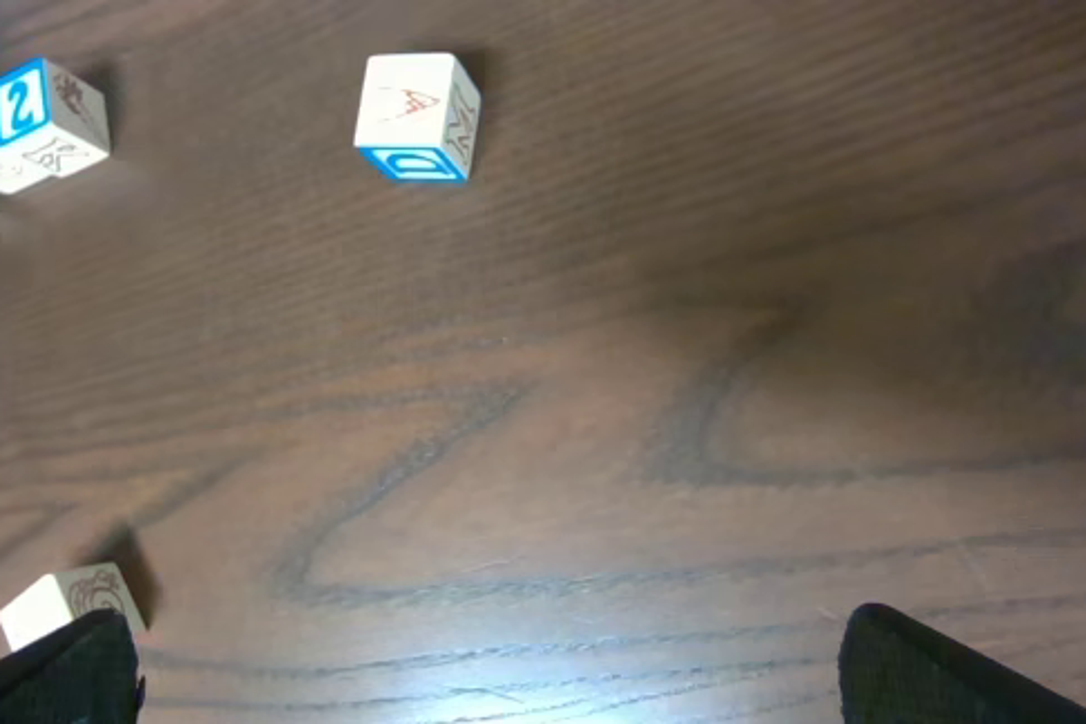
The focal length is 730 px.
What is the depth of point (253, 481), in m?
0.26
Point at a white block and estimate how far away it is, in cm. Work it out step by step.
Position in the image: (418, 121)
Edges: (413, 178), (422, 53)
Size in pixels = sqrt((422 - 413)^2 + (178 - 53)^2) = 125 px
Actual size: about 3.8 cm
Distance = focal length * actual size / size in pixels = 730 * 3.8 / 125 = 22.2 cm
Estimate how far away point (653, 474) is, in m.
0.22
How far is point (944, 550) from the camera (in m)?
0.19
